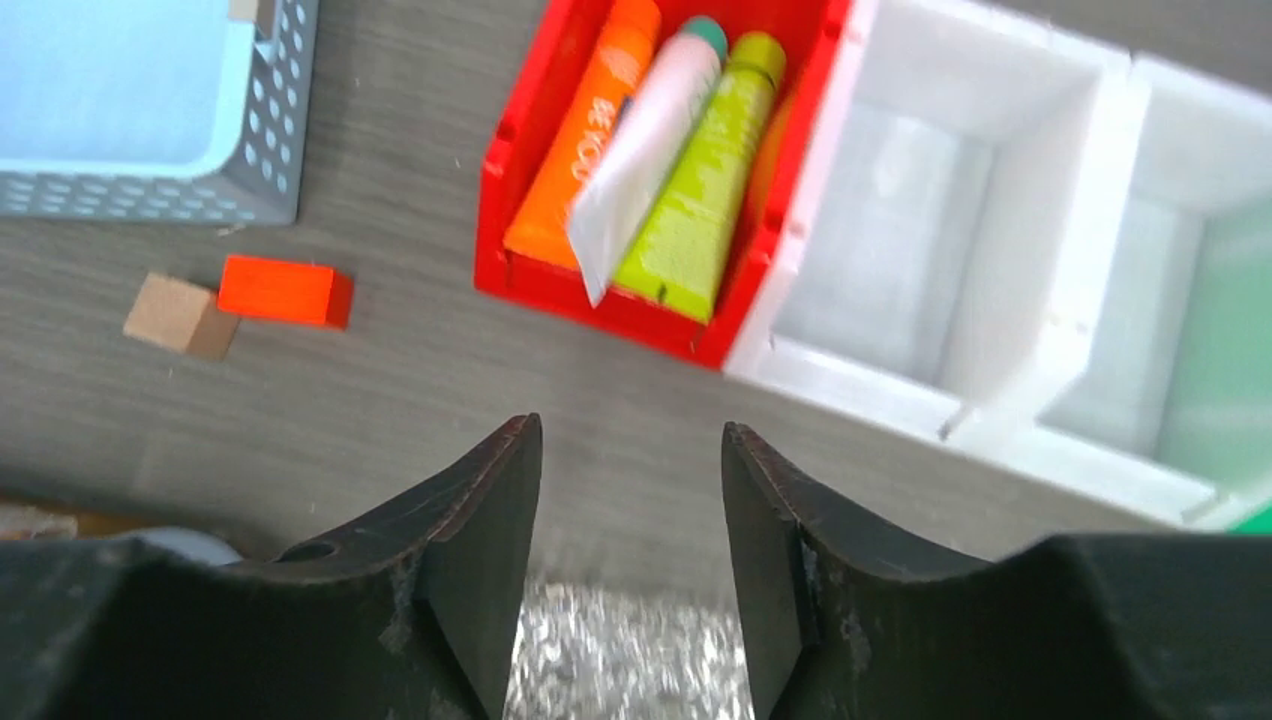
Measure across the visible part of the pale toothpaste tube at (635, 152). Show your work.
Physical size ≈ 3.1 cm
Edges: (611, 139), (670, 172)
Size in the image = √((670 − 611)² + (172 − 139)²) = 68 px
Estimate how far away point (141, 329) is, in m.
0.286
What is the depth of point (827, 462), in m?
0.324
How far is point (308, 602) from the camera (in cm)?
4.6
